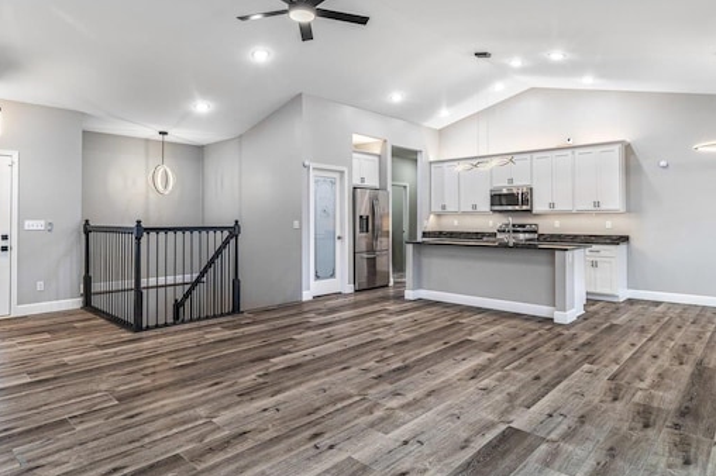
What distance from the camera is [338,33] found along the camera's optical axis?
5080 mm

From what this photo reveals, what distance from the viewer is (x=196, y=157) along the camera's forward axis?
8727 millimetres

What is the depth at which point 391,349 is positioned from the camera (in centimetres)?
423

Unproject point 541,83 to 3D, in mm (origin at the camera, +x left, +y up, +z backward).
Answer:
(-3035, 2556, -7443)

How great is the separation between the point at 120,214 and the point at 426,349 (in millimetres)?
6173

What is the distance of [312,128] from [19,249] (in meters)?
4.22

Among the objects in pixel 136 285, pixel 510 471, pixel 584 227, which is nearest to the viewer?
pixel 510 471

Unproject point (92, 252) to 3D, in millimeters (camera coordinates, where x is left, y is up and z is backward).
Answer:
(3866, -213, -6423)

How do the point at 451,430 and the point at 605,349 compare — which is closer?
the point at 451,430

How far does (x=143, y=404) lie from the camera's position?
2974 millimetres

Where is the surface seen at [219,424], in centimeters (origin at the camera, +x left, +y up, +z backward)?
(84, -112, -270)

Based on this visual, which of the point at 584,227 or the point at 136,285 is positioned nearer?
the point at 136,285

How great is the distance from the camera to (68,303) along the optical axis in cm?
612

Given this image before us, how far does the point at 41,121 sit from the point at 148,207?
2551 millimetres

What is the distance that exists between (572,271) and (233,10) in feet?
15.6

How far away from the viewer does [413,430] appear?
2659mm

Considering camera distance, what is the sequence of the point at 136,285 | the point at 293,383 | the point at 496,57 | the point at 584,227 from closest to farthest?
1. the point at 293,383
2. the point at 136,285
3. the point at 496,57
4. the point at 584,227

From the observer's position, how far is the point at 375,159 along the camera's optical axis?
316 inches

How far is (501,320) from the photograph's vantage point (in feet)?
17.7

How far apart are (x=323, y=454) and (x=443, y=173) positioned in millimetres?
7188

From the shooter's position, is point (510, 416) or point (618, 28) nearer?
point (510, 416)

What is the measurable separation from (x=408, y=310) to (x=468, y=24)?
3.50 m

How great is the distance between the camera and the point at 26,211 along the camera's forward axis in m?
5.69
